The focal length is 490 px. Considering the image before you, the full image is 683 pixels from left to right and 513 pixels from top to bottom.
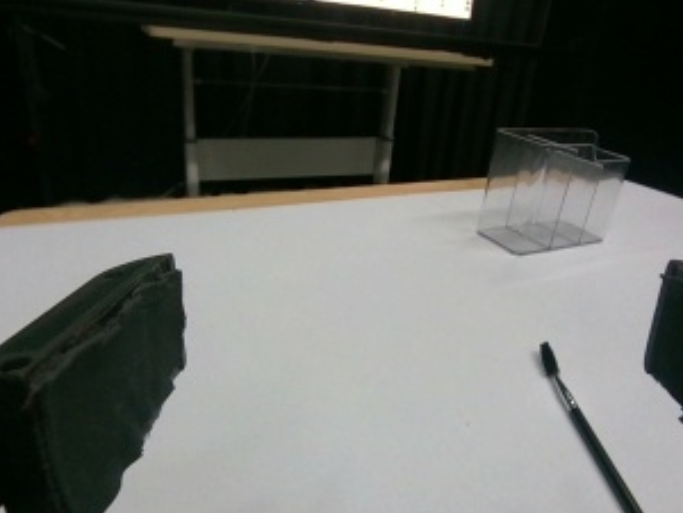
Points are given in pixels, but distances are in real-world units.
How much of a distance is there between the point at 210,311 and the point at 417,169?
2.427m

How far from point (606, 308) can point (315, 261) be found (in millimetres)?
223

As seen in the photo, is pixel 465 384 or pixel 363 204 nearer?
pixel 465 384

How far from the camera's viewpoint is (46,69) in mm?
1579

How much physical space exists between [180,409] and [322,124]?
2.045 m

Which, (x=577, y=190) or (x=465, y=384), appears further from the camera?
(x=577, y=190)

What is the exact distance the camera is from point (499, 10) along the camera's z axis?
2.192 metres

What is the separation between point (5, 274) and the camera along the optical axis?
1.076ft

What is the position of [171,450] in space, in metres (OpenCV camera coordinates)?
(-0.071, 0.081, 0.209)

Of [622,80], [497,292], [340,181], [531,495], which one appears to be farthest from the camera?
[340,181]

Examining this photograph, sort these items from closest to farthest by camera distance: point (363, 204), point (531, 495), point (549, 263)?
point (531, 495) < point (549, 263) < point (363, 204)

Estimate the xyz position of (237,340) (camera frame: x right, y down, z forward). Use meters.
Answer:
(-0.059, 0.048, 0.284)

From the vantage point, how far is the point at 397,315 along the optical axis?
324 mm

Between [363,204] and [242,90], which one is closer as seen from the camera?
[363,204]

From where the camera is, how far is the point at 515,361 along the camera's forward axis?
288 millimetres

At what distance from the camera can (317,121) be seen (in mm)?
2155

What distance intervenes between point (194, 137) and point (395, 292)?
146.3 cm

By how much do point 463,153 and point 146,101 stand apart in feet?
5.449

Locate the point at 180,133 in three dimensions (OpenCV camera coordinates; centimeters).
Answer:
(-60.5, -46.6, 189.9)

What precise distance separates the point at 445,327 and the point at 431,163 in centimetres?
244.5

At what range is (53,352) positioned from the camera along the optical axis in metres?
0.062

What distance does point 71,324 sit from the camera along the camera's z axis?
6.8cm

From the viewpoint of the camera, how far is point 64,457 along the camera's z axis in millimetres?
60
